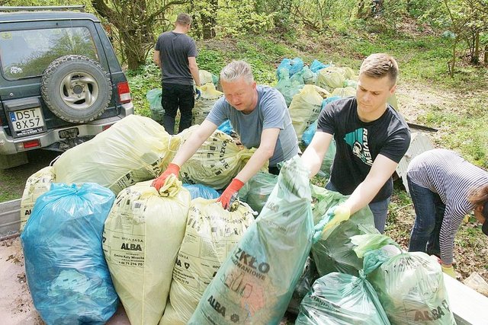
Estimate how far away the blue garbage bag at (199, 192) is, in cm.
246.7
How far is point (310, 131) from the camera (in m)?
4.281
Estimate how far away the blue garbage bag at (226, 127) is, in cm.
347.3
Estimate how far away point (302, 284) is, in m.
1.984
